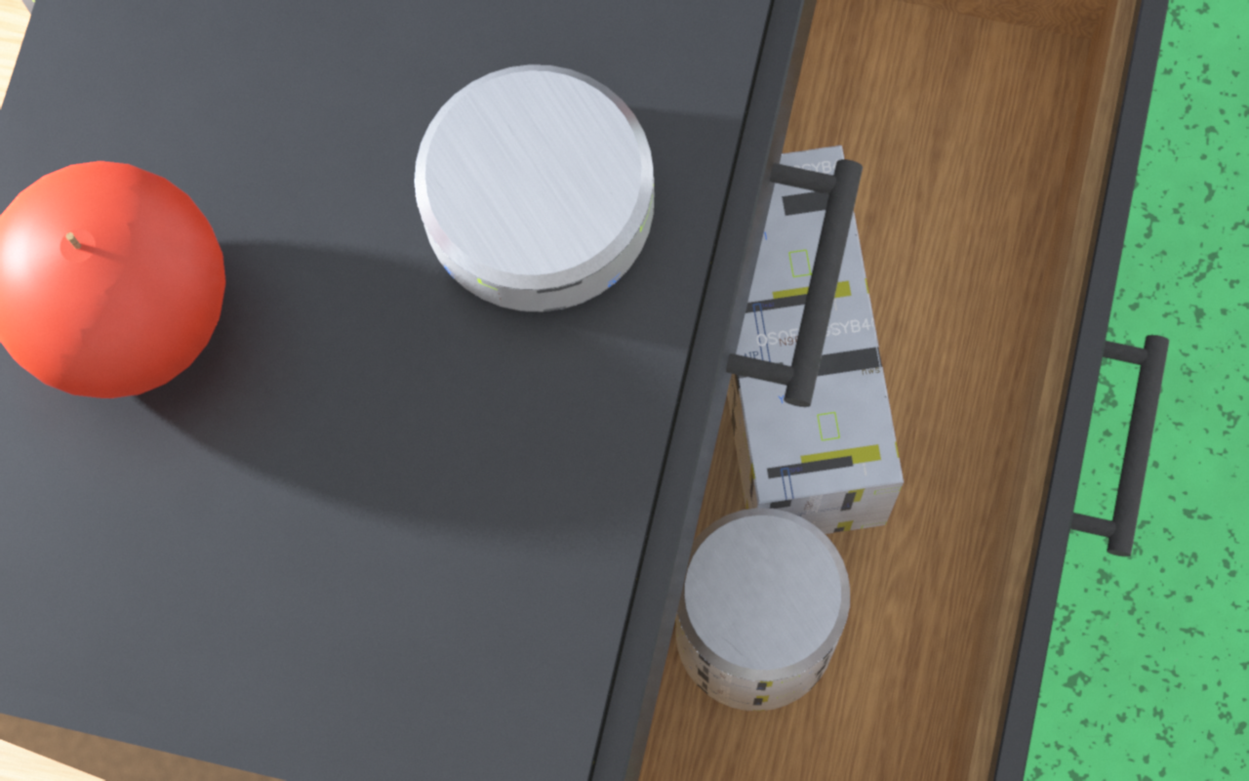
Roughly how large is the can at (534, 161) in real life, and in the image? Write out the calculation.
Actual size ≈ 8.8 cm
Endpoints: (534, 65), (534, 310)
Apparent size = 310 − 65 = 245 px
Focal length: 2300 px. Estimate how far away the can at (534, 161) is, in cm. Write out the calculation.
Depth = focal length × actual size / apparent size = 2300 × 8.8 / 245 = 82.6 cm
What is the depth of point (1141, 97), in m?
1.010
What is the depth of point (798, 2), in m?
0.879
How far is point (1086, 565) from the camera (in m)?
1.930
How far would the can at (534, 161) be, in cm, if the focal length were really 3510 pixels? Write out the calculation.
Depth = focal length × actual size / apparent size = 3510 × 8.8 / 245 = 126.1 cm
